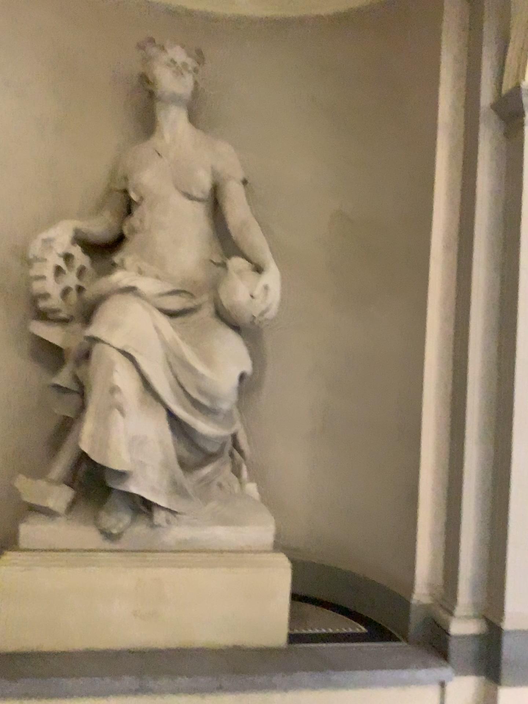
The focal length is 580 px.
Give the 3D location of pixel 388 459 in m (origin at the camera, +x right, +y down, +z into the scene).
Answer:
(0.80, 0.72, 3.84)

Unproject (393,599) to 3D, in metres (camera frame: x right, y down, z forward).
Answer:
(0.78, 1.53, 3.58)

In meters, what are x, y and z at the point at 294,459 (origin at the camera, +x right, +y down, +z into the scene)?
(0.21, 0.79, 4.25)

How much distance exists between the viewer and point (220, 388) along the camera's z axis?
3188mm

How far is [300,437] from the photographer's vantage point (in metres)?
4.24

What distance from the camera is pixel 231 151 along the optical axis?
394 cm

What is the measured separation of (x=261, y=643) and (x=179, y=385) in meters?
1.51

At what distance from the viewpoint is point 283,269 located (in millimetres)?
4359

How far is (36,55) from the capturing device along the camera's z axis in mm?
3986

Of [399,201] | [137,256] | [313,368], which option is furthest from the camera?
[313,368]

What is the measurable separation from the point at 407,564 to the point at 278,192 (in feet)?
9.01

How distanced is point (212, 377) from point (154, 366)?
1.06ft

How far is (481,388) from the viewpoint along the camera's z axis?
3.38 metres

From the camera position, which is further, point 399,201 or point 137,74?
point 137,74

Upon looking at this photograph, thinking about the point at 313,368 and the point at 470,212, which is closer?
the point at 470,212

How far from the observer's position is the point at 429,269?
3564mm

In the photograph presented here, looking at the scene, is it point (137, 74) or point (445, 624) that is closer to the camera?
point (445, 624)

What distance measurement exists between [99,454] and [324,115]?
2.95m

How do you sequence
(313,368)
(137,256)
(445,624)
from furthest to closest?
(313,368)
(137,256)
(445,624)

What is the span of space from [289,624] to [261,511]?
693 millimetres

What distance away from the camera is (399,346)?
3855 mm

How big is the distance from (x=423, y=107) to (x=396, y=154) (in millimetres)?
333

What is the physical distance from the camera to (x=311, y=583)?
4066 mm
